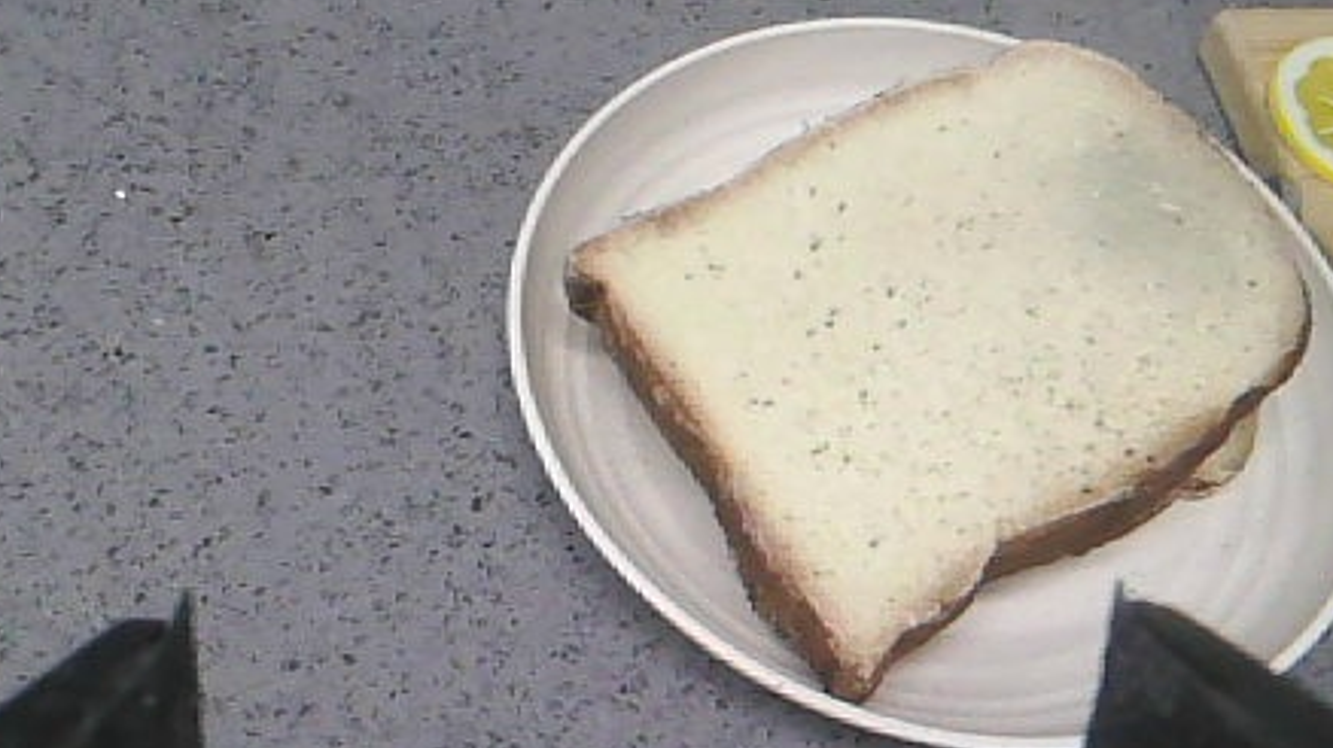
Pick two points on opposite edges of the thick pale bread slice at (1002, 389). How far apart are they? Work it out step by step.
Real size ≈ 10.7 cm
Edges: (839, 121), (1095, 541)
Apparent size = √((1095 − 839)² + (541 − 121)²) = 492 px
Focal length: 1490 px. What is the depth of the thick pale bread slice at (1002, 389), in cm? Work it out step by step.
Distance = focal length × real size ÷ apparent size = 1490 × 10.7 ÷ 492 = 32.4 cm
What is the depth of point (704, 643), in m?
0.288
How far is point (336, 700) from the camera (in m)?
0.302
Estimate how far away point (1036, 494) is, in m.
0.300
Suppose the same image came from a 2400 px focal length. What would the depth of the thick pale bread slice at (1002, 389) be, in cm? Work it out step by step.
Distance = focal length × real size ÷ apparent size = 2400 × 10.7 ÷ 492 = 52.2 cm
